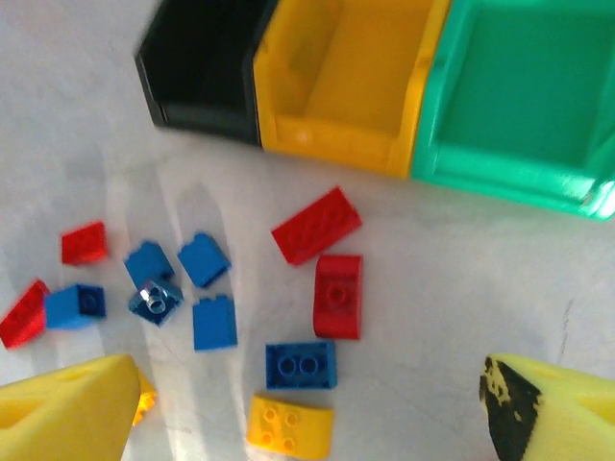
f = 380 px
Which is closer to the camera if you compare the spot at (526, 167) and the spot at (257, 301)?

The spot at (526, 167), I think.

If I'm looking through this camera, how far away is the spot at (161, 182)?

Roughly 14.7 inches.

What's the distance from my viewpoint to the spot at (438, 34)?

The camera is 9.2 inches from the spot at (438, 34).

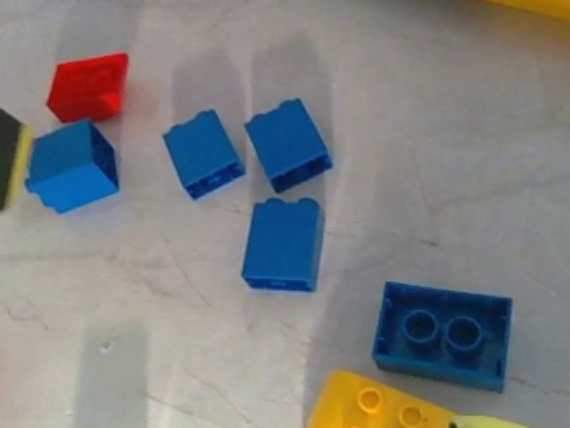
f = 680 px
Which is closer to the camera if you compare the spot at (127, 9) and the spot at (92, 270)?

The spot at (92, 270), I think.

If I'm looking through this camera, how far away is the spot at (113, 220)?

Roughly 14.3 inches.

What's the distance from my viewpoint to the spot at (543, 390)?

The camera is 10.7 inches from the spot at (543, 390).

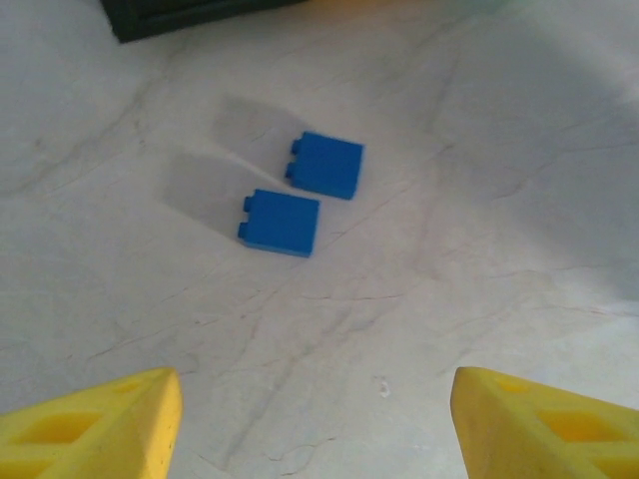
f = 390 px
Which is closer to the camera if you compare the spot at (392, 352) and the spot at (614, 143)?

The spot at (392, 352), I think.

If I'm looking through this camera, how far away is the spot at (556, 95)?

Roughly 11.1 inches.

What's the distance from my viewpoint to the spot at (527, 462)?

The camera is 2.4 inches from the spot at (527, 462).

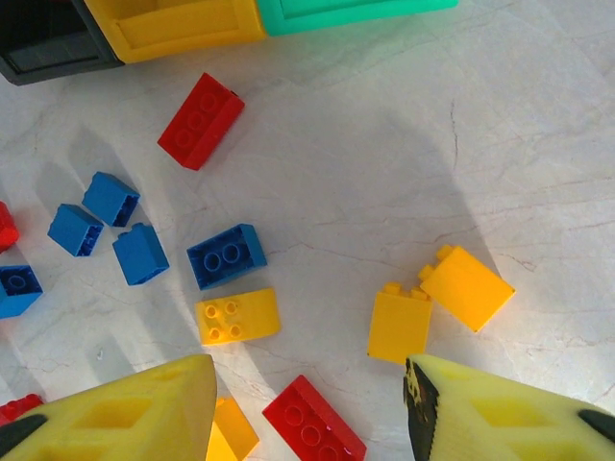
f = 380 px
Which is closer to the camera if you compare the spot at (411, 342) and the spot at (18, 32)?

The spot at (411, 342), I think.

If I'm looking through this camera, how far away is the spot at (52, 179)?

Roughly 13.6 inches.

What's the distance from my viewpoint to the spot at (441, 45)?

The camera is 9.6 inches from the spot at (441, 45).

